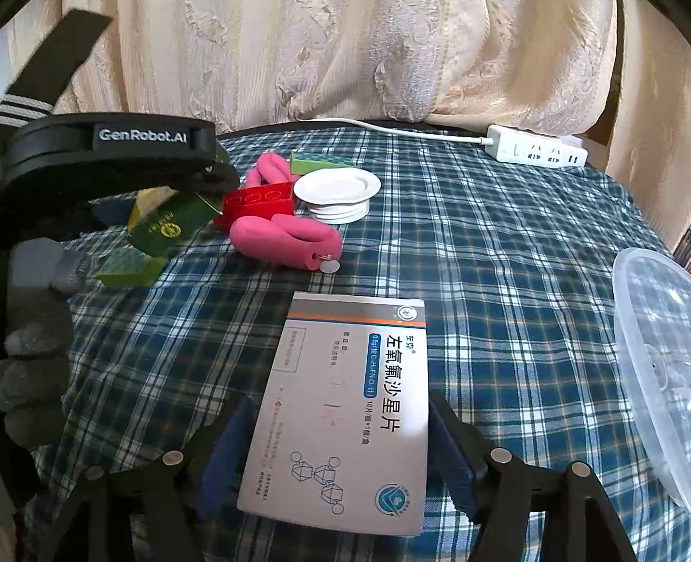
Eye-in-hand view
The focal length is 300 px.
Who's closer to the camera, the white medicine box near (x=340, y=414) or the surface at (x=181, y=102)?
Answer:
The white medicine box near (x=340, y=414).
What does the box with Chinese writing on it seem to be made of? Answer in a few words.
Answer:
Thin printed cardboard
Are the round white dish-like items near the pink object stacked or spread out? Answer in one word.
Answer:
Stacked
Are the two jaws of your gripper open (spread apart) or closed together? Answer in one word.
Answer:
Open
